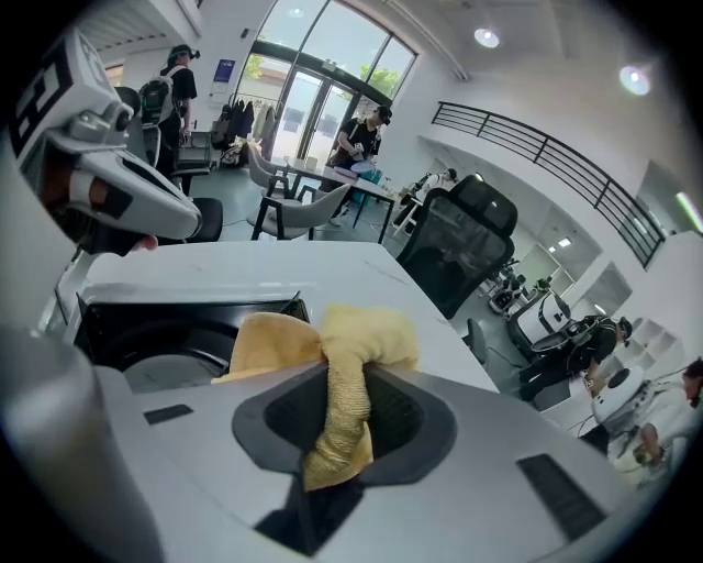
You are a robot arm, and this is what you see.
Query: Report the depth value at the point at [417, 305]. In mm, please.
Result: about 370 mm
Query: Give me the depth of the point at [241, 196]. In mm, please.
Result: about 2053 mm
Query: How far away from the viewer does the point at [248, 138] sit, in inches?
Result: about 94.4 in
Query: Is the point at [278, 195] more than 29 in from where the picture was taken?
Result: yes
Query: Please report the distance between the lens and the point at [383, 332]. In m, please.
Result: about 0.104 m
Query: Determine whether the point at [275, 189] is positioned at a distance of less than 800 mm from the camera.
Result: no
